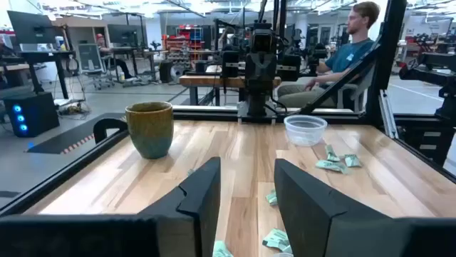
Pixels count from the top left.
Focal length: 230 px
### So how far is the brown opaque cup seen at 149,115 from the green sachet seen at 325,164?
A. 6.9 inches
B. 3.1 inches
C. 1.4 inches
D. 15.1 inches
D

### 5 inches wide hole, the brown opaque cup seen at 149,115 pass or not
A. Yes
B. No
A

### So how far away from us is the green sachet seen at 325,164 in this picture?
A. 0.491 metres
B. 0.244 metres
A

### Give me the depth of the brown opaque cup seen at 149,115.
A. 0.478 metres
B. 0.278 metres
A

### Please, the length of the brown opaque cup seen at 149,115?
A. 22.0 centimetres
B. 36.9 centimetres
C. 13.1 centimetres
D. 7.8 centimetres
C

